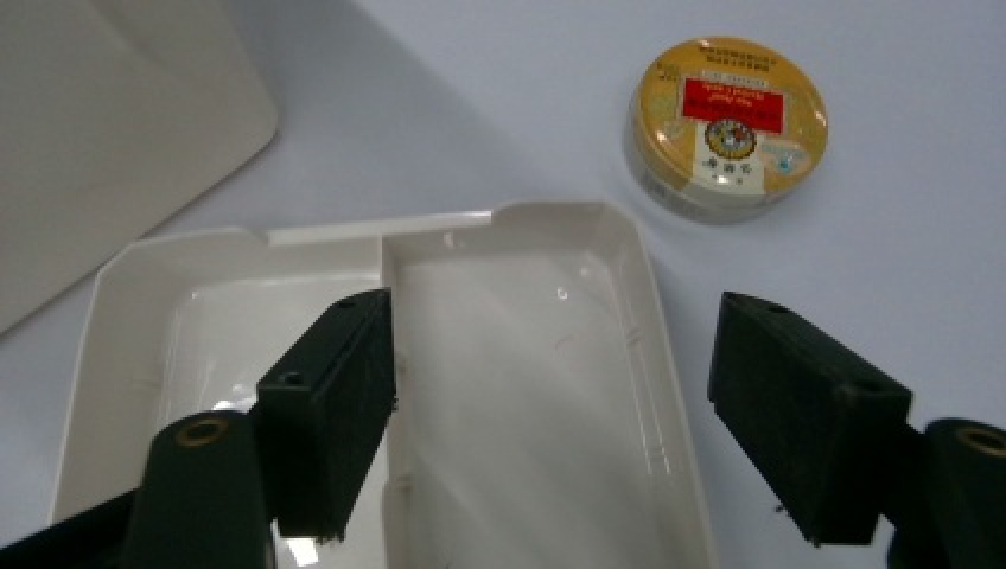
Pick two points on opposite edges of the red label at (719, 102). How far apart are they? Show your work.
Physical size ~ 3.5 cm
Edges: (683, 96), (781, 114)
Size in the image = sqrt((781 - 683)**2 + (114 - 96)**2) = 100 px
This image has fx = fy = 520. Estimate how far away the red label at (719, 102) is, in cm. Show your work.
Depth = focal length * physical size / size in the image = 520 * 3.5 / 100 = 18.2 cm
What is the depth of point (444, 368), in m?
0.177
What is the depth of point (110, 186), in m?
0.162
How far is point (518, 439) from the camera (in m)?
0.170
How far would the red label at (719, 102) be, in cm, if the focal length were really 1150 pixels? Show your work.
Depth = focal length * physical size / size in the image = 1150 * 3.5 / 100 = 40.2 cm
